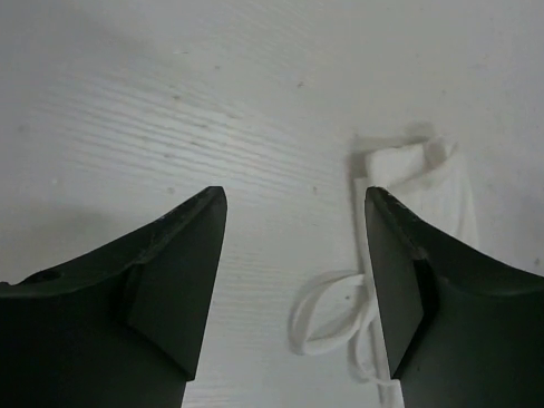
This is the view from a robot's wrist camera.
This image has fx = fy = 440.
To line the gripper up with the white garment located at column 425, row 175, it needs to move 9 cm to the right.
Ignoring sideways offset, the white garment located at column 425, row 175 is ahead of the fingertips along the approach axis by 11 cm.
